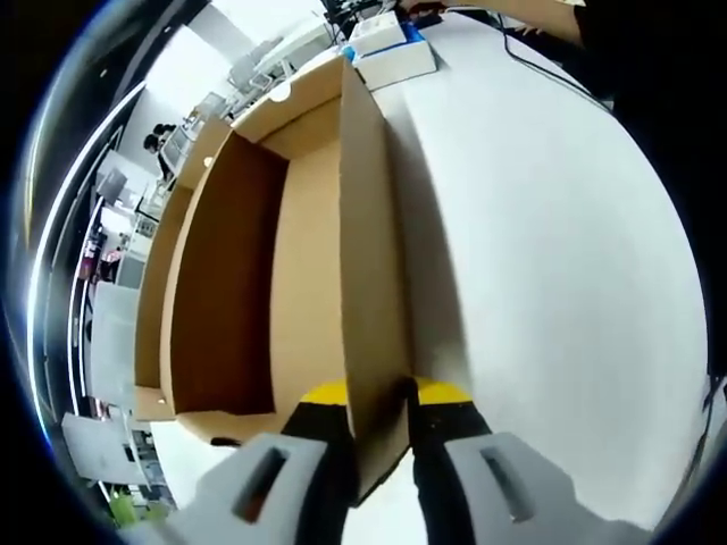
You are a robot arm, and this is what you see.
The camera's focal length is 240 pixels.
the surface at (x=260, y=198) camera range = 23.7cm
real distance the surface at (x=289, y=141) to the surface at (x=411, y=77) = 18.2cm
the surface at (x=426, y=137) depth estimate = 19.5cm
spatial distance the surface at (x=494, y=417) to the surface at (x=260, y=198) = 29.6cm
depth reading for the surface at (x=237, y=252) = 20.7cm
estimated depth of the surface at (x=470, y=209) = 16.0cm
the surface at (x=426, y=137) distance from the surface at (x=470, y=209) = 9.1cm
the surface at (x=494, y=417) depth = 11.6cm
